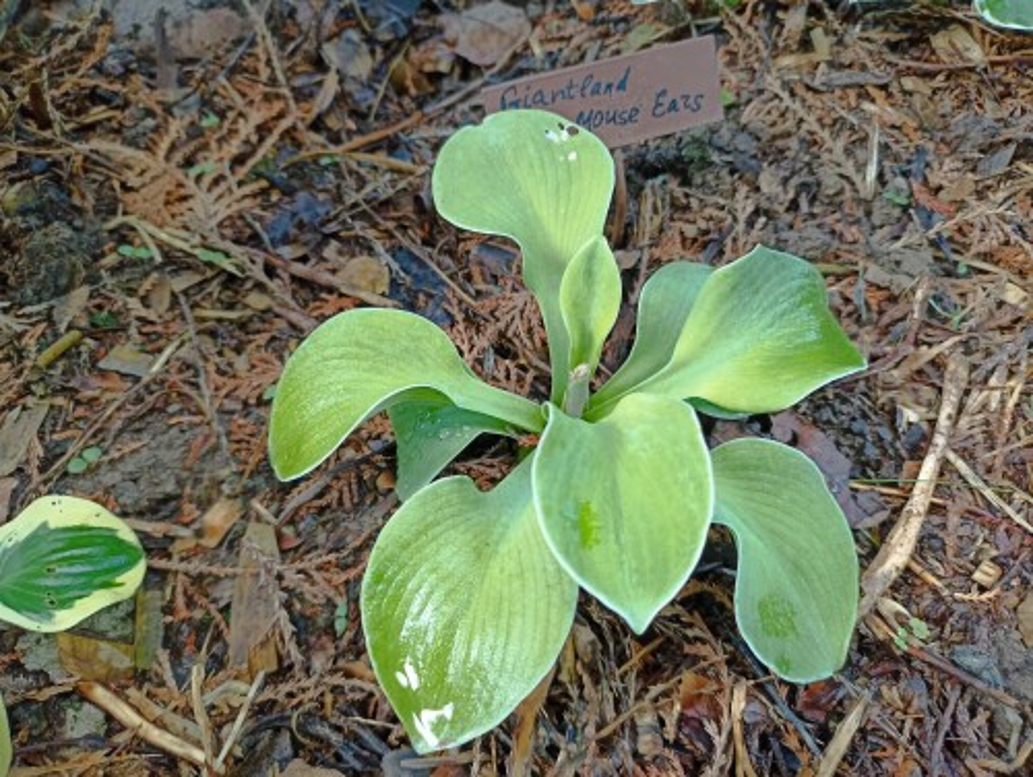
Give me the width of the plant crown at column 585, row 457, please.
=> 212 mm.
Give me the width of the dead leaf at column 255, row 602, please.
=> 17 mm.
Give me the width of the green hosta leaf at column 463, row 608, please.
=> 71 mm.
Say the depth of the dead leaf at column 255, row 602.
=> 606 mm.
